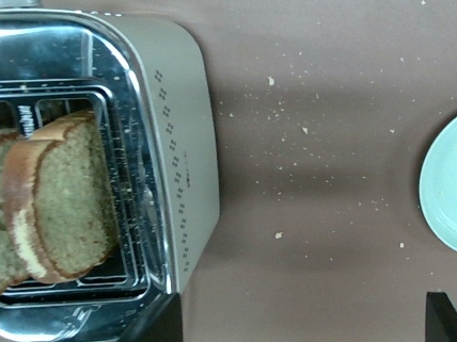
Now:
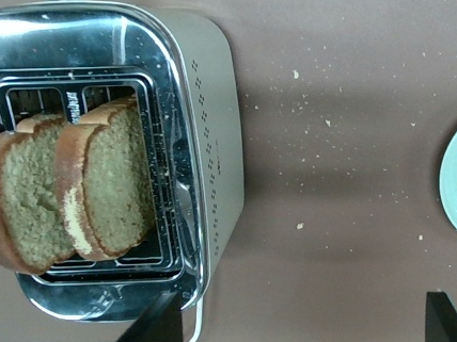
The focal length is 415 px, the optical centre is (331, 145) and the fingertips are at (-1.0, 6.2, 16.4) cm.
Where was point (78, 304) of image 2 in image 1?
[38, 326]
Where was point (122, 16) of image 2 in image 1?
[76, 26]
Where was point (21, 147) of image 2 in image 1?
out of view
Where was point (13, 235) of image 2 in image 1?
out of view
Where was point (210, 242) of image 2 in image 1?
[179, 258]
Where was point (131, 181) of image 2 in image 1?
[93, 197]
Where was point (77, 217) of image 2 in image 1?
[28, 240]
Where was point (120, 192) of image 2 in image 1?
[79, 209]
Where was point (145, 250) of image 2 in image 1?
[110, 268]
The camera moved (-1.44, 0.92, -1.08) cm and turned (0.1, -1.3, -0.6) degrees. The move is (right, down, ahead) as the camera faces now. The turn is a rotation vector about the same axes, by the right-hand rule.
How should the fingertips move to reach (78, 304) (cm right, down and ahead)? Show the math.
Same point in image 1: (38, 326)
Lens distortion: small
Corrected for the turn = (38, 326) rotated by (-0.1, 1.3, 0.6) degrees = (50, 321)
Parallax in x = 50 − 78 = -28 px
Pixels from centre = 50 − 331 = -281 px
Depth = (focal length × move right − pixels from centre × move ahead) ÷ parallax = (415 × (-1.44) − (-281) × (-1.08)) ÷ (-28) = (-597.6 − 303.48) ÷ (-28) = -901.08 ÷ (-28) = 32.2 cm
Right of the camera ≈ -19.8 cm
Down from the camera ≈ 12.5 cm
From the fingertips = (right, down, depth) − fingertips = (-19.8, 12.5, 32.2) − (-1.0, 6.2, 16.4) = (-18.8, 6.3, 15.8) cm
If I closed now, would that point be between the fingertips? no
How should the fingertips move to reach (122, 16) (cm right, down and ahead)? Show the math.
Same point in image 1: (76, 26)
Lens distortion: small
Corrected for the turn = (76, 26) rotated by (-0.1, 1.3, 0.6) degrees = (90, 26)
Parallax in x = 90 − 122 = -32 px
Pixels from centre = 90 − 331 = -241 px
Depth = (focal length × move right − pixels from centre × move ahead) ÷ parallax = (415 × (-1.44) − (-241) × (-1.08)) ÷ (-32) = (-597.6 − 260.28) ÷ (-32) = -857.88 ÷ (-32) = 26.8 cm
Right of the camera = (x − centre x) × depth ÷ focal length = (122 − 331) × 26.8 ÷ 415 = -13.5 cm
Down from the camera = (y − centre y) × depth ÷ focal length = (16 − 145) × 26.8 ÷ 415 = -8.3 cm
From the fingertips = (right, down, depth) − fingertips = (-13.5, -8.3, 26.8) − (-1.0, 6.2, 16.4) = (-12.5, -14.5, 10.4) cm
If I closed now, would that point be between the fingertips? no
